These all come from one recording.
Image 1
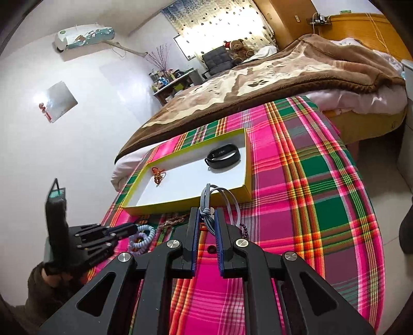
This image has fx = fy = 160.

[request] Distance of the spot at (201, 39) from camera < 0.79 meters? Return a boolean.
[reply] false
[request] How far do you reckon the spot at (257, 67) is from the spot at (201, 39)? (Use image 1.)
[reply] 1.54 meters
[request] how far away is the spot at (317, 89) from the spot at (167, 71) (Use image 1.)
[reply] 2.70 meters
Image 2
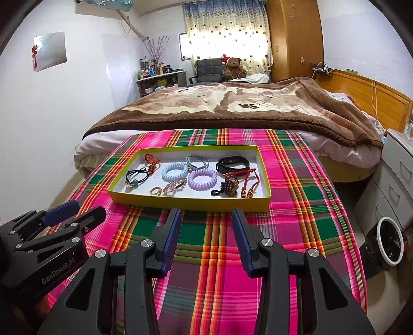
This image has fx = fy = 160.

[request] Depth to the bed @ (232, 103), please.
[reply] 0.97 meters
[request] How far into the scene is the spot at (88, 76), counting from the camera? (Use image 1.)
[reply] 1.24 meters
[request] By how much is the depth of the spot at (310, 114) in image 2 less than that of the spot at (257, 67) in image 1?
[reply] 0.42 meters
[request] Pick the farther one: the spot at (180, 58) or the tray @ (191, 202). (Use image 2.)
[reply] the spot at (180, 58)
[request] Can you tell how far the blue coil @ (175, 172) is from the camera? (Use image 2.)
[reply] 0.33 meters
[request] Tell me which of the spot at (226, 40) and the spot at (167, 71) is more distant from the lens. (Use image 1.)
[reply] the spot at (167, 71)
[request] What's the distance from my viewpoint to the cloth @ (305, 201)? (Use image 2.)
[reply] 0.23 meters
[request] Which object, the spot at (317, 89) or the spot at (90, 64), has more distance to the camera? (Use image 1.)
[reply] the spot at (90, 64)
